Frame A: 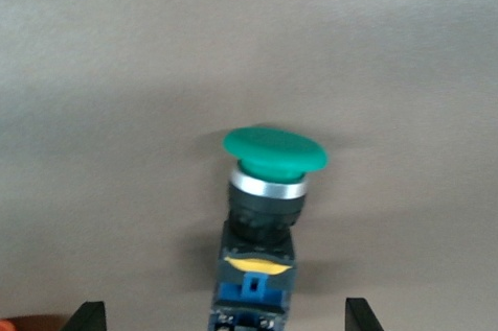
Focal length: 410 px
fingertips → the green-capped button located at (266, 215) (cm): 5
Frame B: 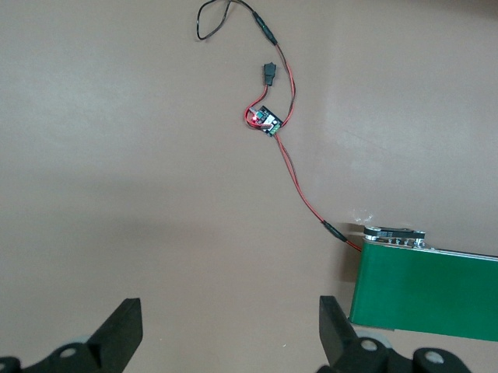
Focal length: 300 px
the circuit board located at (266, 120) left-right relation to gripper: right
